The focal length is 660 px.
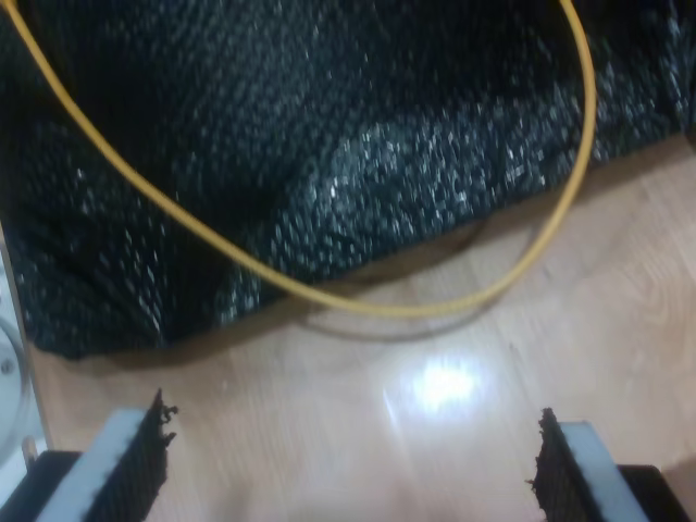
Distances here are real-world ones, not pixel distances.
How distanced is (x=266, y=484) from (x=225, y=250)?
0.490ft

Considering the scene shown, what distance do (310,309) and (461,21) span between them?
0.686 feet

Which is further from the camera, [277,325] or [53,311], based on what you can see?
[277,325]

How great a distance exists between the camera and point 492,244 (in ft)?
1.439

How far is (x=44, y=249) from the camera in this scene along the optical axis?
0.395 metres

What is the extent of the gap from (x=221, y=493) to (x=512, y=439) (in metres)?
0.183

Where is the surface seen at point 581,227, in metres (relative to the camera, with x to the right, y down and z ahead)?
(0.149, -0.021, 0.439)

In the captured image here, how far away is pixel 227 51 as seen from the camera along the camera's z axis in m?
0.424

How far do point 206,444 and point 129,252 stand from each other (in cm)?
12.9

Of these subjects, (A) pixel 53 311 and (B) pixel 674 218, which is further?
(B) pixel 674 218

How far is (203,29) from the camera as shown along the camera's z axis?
428 mm

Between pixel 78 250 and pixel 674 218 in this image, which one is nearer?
pixel 78 250

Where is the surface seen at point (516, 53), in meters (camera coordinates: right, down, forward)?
(0.100, -0.129, 0.418)

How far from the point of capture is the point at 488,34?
42.2cm

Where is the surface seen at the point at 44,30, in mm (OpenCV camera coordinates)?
(-201, -147, 429)

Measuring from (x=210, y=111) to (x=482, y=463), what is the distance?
10.84 inches

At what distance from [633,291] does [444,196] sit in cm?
14.1

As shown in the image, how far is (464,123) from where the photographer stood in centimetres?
40.9

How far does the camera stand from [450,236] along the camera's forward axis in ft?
1.444

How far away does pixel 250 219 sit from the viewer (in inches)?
15.86

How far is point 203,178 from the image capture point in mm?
406
